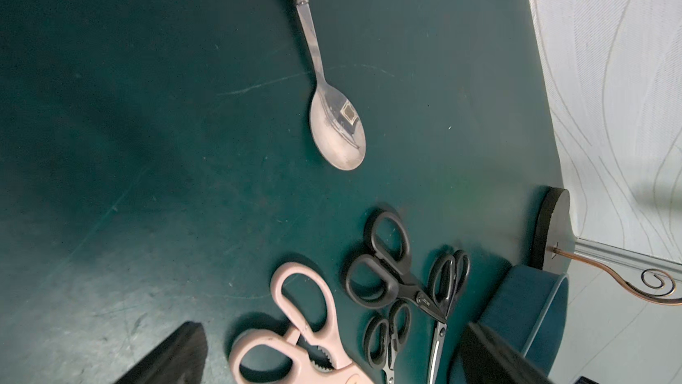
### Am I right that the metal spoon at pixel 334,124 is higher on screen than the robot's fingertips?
yes

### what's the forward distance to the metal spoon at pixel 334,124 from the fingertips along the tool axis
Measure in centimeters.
approximately 9.9 cm

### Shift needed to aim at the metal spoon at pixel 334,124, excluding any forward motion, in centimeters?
0.0 cm to the left / 4.4 cm up

